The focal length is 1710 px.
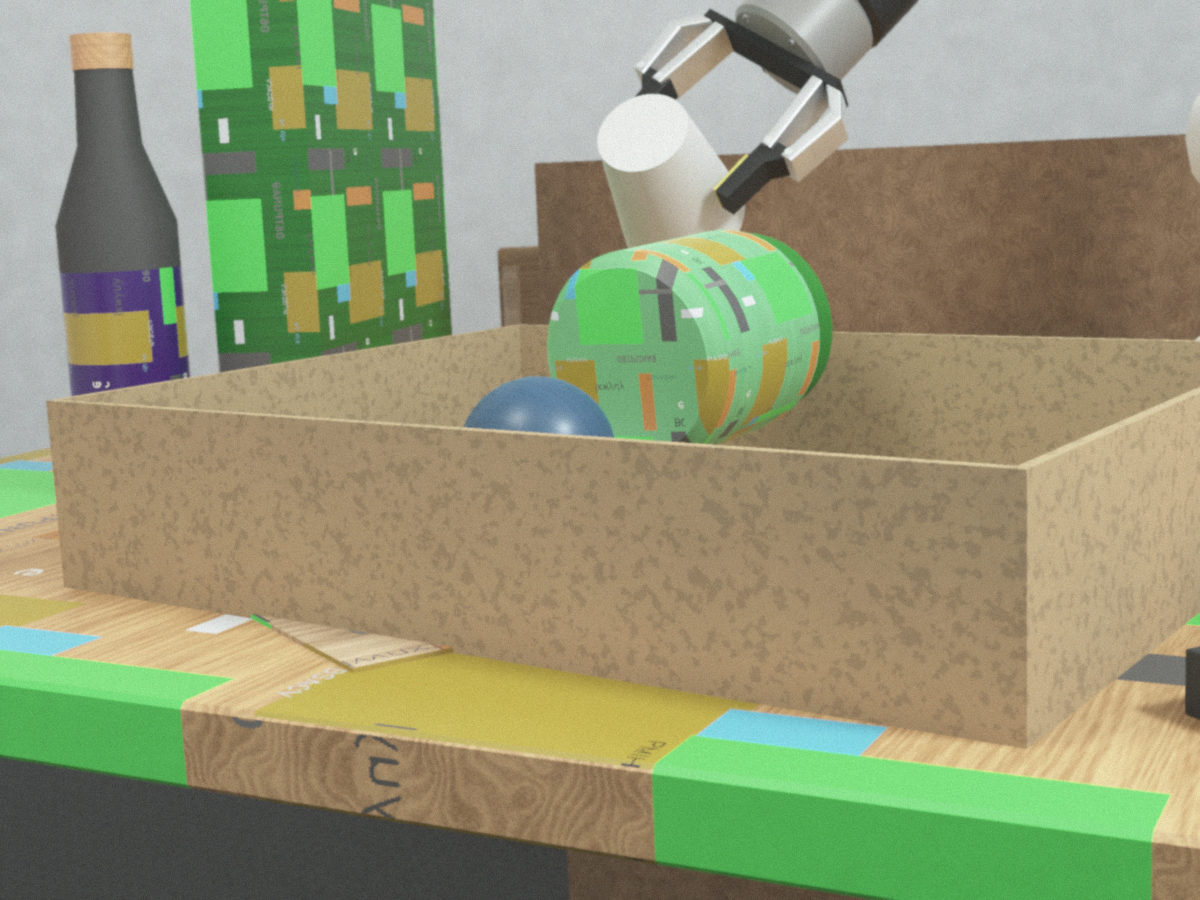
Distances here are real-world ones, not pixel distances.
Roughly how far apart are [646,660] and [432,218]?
575 mm

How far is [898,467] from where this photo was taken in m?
0.46

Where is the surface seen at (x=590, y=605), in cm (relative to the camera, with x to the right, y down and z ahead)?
(-0.3, 4.8, 52.9)

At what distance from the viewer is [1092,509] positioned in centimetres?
48.2

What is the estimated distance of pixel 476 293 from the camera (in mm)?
4031

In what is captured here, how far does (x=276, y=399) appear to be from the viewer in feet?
2.51

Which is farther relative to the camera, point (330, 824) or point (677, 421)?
point (330, 824)

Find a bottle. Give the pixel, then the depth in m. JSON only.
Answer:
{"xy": [117, 236], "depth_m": 0.841}

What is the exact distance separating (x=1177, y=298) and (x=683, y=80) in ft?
1.87

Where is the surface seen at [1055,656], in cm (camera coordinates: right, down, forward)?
(12.4, 5.6, 46.5)

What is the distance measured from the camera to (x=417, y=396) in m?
0.84

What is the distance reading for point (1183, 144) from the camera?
1336 millimetres

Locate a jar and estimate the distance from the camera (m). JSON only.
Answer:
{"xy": [693, 336], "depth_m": 0.659}

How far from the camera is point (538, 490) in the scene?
53.3cm

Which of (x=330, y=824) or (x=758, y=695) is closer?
(x=758, y=695)

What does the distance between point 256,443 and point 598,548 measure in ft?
0.49

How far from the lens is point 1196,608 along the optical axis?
22.47 inches

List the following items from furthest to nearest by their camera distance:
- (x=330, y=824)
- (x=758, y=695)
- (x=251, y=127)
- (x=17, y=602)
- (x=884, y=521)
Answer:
(x=330, y=824) → (x=251, y=127) → (x=17, y=602) → (x=758, y=695) → (x=884, y=521)

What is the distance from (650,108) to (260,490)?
0.40 metres
